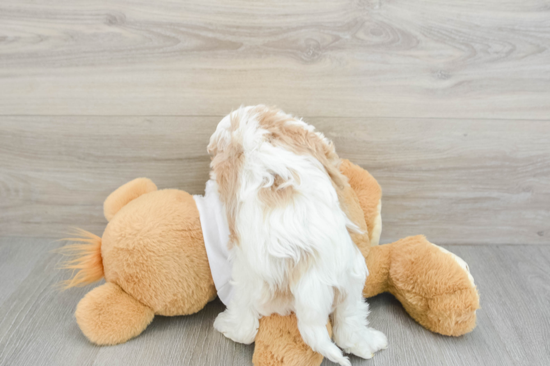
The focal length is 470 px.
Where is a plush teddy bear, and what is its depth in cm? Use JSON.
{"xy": [187, 283], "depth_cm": 49.6}
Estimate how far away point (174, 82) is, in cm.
56.8
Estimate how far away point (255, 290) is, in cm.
43.6
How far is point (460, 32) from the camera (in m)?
0.546
